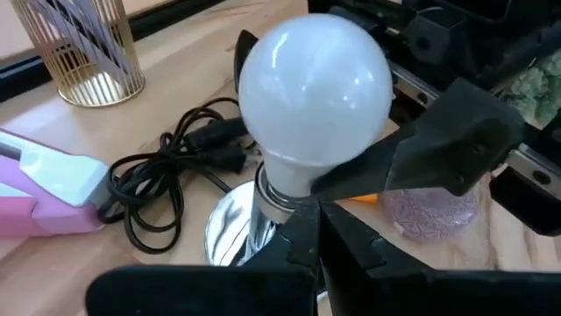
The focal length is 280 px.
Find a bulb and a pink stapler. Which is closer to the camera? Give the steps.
Bulb: pixel (316, 75), depth ≈ 8.2 cm
Pink stapler: pixel (53, 191), depth ≈ 16.7 cm
Comparison: 8.2 < 16.7
Closer: bulb
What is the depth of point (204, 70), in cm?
32.7
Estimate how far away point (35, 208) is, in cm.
16.2
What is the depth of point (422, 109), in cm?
15.8
